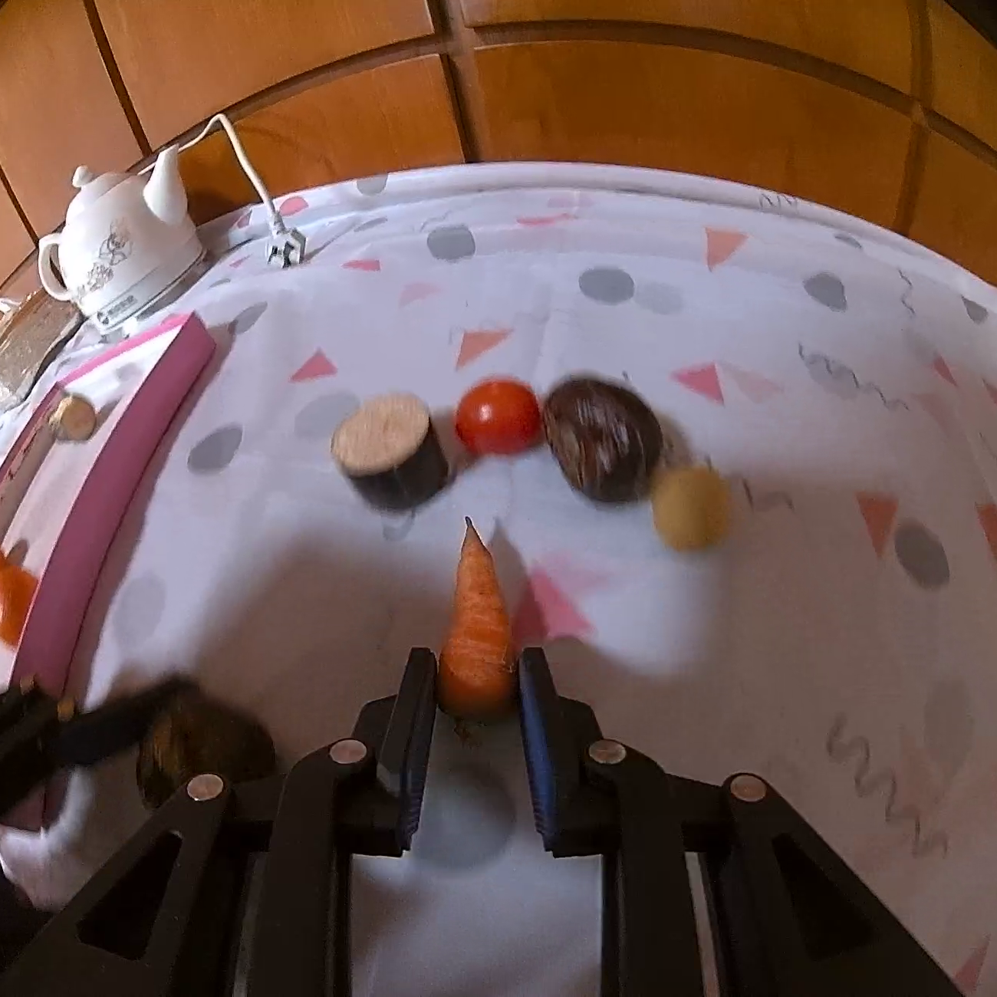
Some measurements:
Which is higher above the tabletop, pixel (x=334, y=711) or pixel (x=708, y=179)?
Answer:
Pixel (x=708, y=179).
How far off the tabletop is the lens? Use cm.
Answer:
12.8 cm.
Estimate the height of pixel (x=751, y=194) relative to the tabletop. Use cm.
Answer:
3.1 cm.
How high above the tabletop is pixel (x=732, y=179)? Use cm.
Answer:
3.7 cm.
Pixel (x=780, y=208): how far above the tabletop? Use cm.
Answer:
2.6 cm.
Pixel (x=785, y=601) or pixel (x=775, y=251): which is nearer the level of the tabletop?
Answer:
Pixel (x=785, y=601).
